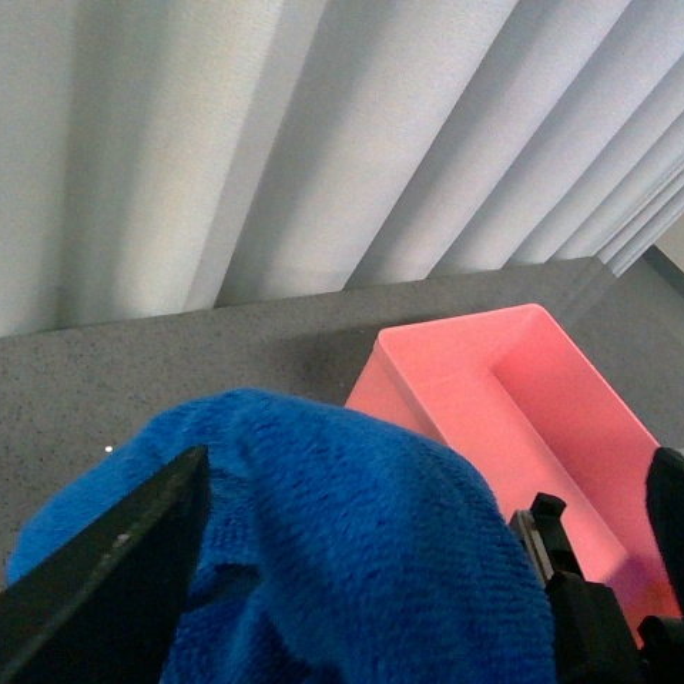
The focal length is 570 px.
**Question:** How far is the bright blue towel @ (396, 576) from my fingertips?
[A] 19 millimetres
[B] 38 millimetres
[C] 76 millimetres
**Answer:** [A] 19 millimetres

